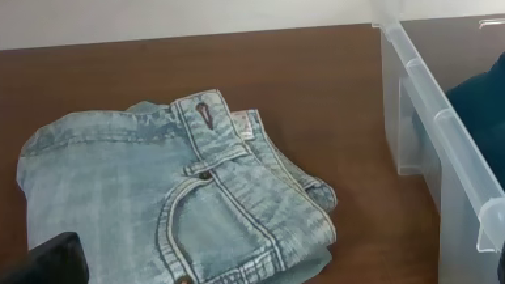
range to the container at (x=452, y=174): 17.4 cm.
gripper lateral delta to the container at (x=452, y=174): 6.5 cm to the right.
